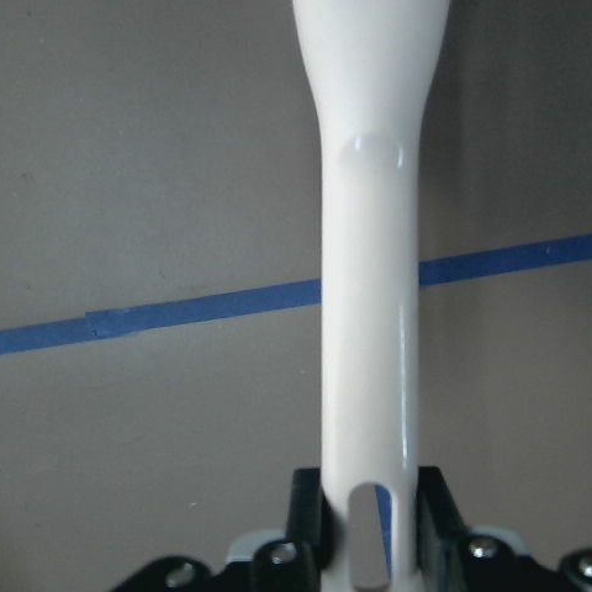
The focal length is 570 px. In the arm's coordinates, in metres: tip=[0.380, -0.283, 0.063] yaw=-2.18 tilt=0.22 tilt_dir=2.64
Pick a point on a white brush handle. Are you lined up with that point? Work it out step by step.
White brush handle: pixel (369, 49)
Going straight down, the gripper lands at: (367, 506)
Error right in the picture ≈ 0.000 m
Error up in the picture ≈ 0.119 m
Picture right, in the arm's axes = (cos(yaw), sin(yaw)) = (cos(-2.18), sin(-2.18)) = (-0.572, -0.820)
Picture up, in the arm's axes = (-sin(yaw), cos(yaw)) = (0.820, -0.572)
Move = error right × picture right + error up × picture up = 0.000 × (-0.572, -0.820) + 0.119 × (0.820, -0.572) = (0.098, -0.068) m
Target = tip + move = (0.380, -0.283) + (0.098, -0.068) = (0.478, -0.351) m
Length of the move = √(0.098² + (-0.068)²) = 0.119 m
Lined up (within 0.02 m)? 0.119 ≥ 0.02, so no
